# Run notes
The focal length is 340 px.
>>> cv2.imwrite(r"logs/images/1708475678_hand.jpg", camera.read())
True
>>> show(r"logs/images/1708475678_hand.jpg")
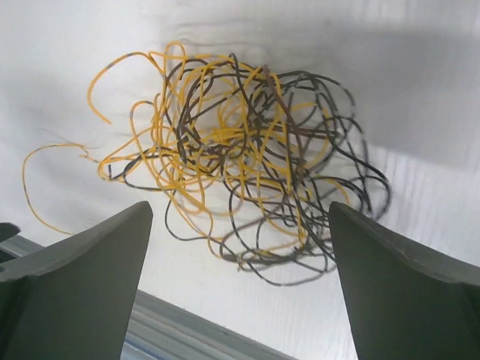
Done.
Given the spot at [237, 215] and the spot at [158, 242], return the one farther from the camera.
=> spot at [158, 242]
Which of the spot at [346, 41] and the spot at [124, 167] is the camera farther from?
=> spot at [124, 167]
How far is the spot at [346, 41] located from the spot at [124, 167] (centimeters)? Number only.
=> 19.9
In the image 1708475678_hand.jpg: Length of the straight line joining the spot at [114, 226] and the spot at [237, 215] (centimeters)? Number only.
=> 14.6
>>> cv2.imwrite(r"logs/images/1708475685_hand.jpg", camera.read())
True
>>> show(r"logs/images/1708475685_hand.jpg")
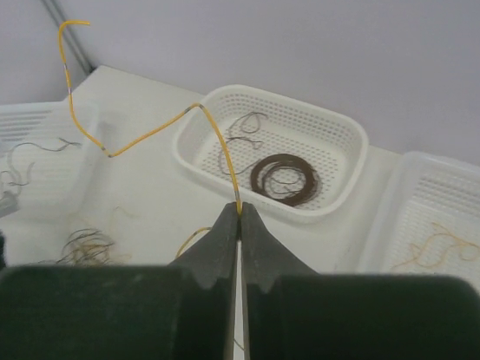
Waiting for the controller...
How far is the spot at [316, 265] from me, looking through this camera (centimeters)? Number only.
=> 59.8
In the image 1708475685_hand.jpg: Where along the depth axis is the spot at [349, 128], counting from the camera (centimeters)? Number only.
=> 66.4
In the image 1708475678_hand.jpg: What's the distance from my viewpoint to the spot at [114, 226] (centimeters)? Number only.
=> 11.0
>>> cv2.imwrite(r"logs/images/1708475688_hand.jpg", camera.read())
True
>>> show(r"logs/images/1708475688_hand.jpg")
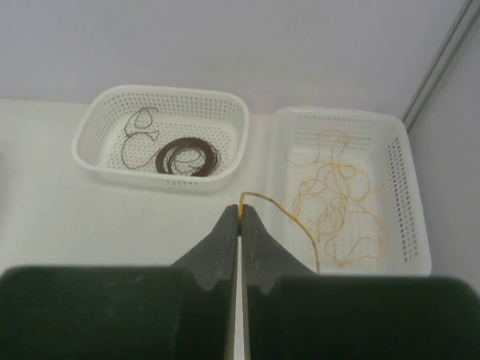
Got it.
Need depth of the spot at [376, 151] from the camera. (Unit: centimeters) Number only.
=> 73.5
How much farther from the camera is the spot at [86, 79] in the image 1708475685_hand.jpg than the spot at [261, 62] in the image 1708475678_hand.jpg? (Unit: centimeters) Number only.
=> 75.8
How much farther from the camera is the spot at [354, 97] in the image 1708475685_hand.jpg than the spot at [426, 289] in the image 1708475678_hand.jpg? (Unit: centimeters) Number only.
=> 58.0
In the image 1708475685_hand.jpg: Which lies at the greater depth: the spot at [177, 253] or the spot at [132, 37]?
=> spot at [132, 37]
